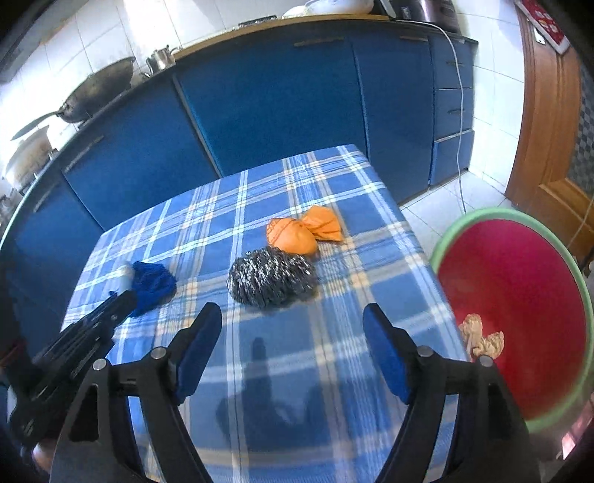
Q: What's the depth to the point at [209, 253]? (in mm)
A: ~238 millimetres.
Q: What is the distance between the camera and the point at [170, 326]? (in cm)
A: ~18.6 centimetres.
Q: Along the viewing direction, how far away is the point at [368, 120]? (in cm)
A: ~61.9 centimetres.
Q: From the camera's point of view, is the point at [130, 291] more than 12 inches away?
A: No.
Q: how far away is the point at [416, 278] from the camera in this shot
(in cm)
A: ~15.4 centimetres.
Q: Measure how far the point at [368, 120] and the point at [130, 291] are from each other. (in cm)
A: ~74.0 centimetres.
